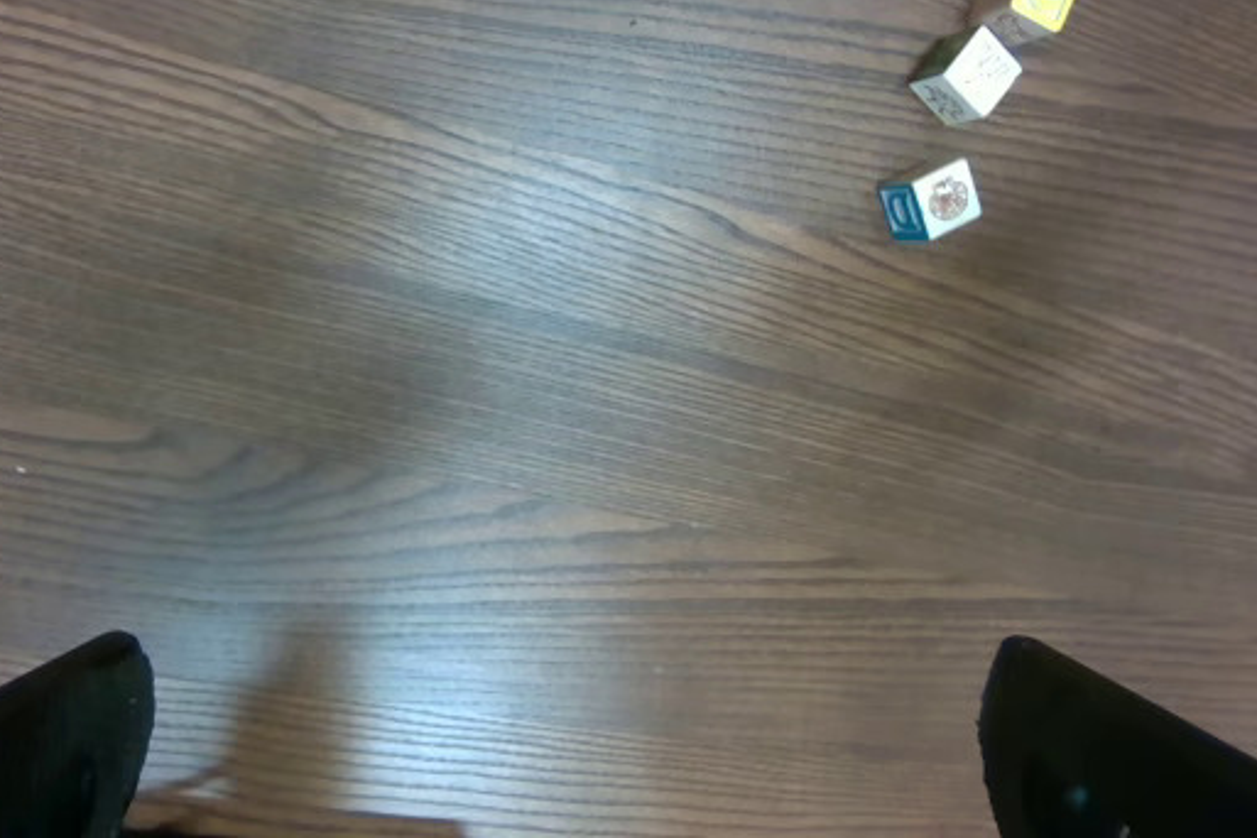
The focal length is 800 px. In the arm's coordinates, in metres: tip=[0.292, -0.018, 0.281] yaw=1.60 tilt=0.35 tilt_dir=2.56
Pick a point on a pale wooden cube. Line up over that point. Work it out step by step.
Pale wooden cube: at (1022, 8)
Spot straight below the gripper: (428, 364)
Error right in the picture ≈ 0.273 m
Error up in the picture ≈ 0.167 m
Picture right, in the arm's axes = (cos(yaw), sin(yaw)) = (cos(1.60), sin(1.60)) = (-0.029, 1.000)
Picture up, in the arm's axes = (-sin(yaw), cos(yaw)) = (-1.000, -0.029)
Move = error right · picture right + error up · picture up = 0.273 · (-0.029, 1.000) + 0.167 · (-1.000, -0.029) = (-0.175, 0.268) m
New position = tip + move = (0.292, -0.018) + (-0.175, 0.268) = (0.117, 0.250) m
Length of the move = √((-0.175)² + 0.268²) = 0.320 m
Already lined up (within 0.02 m)? 0.320 ≥ 0.02, so no
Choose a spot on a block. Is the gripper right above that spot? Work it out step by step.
Block: at (929, 199)
Spot straight below the gripper: (428, 364)
Error right in the picture ≈ 0.233 m
Error up in the picture ≈ 0.080 m
Picture right, in the arm's axes = (cos(yaw), sin(yaw)) = (cos(1.60), sin(1.60)) = (-0.029, 1.000)
Picture up, in the arm's axes = (-sin(yaw), cos(yaw)) = (-1.000, -0.029)
Move = error right · picture right + error up · picture up = 0.233 · (-0.029, 1.000) + 0.080 · (-1.000, -0.029) = (-0.087, 0.231) m
New position = tip + move = (0.292, -0.018) + (-0.087, 0.231) = (0.205, 0.213) m
Length of the move = √((-0.087)² + 0.231²) = 0.247 m
Lined up (within 0.02 m)? 0.247 ≥ 0.02, so no
